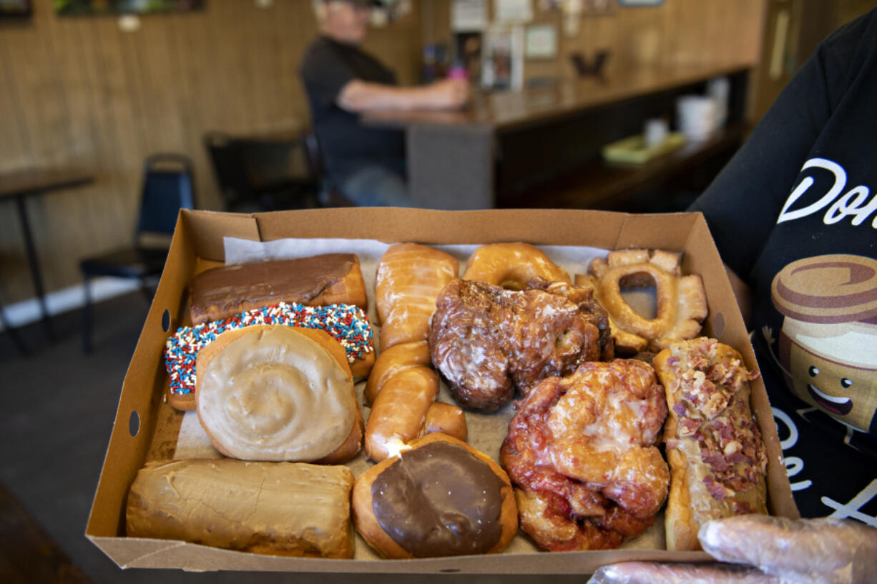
Q: Let's figure out how wide the raspberry fritter is.
A: 109 millimeters
Q: Please work out how wide the maple bar doughnut at (x=245, y=506) is.
A: 48 millimeters
Q: In this image, which is closer: the sprinkle doughnut at (x=280, y=313) or the maple bar doughnut at (x=245, y=506)?
A: the maple bar doughnut
Q: I need the length of the sprinkle doughnut at (x=280, y=313).
A: 136 millimeters
Q: What's the 3D distance the sprinkle doughnut at (x=280, y=313) to the raspberry fritter at (x=589, y=456)?
A: 220 millimeters
Q: Need to know how long the maple bar doughnut at (x=245, y=506) is before moving on.
A: 120 millimeters
Q: How far off is the raspberry fritter from whoever took this picture?
A: 413 millimeters
